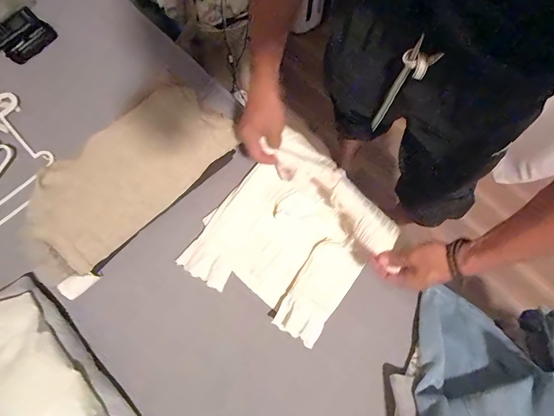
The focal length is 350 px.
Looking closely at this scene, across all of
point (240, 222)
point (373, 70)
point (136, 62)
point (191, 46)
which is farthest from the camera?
point (136, 62)

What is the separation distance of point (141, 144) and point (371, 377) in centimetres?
63.8

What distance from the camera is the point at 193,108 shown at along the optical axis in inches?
26.81

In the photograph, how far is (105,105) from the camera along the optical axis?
116.4cm

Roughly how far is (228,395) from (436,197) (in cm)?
61.2

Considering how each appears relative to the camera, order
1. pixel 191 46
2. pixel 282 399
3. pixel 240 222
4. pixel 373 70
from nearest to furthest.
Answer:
1. pixel 373 70
2. pixel 240 222
3. pixel 282 399
4. pixel 191 46

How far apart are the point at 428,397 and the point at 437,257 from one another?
0.24 m

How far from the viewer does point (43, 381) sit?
571 mm

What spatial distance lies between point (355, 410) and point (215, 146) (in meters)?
0.59

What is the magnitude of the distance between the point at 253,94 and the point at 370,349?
56.0 centimetres

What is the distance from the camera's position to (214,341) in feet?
2.70

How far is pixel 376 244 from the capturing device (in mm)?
565

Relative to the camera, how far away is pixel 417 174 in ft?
2.40

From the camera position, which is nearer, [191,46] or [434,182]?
[434,182]

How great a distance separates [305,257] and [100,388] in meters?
0.40

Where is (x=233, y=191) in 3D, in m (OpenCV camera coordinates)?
(-0.084, -0.036, 0.694)

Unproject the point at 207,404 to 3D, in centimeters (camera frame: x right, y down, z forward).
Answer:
(-14.3, 40.6, 78.7)

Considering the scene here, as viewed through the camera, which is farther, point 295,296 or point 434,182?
point 434,182

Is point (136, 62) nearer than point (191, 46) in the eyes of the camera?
No

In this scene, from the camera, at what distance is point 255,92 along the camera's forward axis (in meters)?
0.54

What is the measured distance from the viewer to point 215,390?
79.8 cm

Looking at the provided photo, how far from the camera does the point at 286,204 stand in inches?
26.66

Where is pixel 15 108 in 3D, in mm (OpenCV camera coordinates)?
(-544, -212, 745)
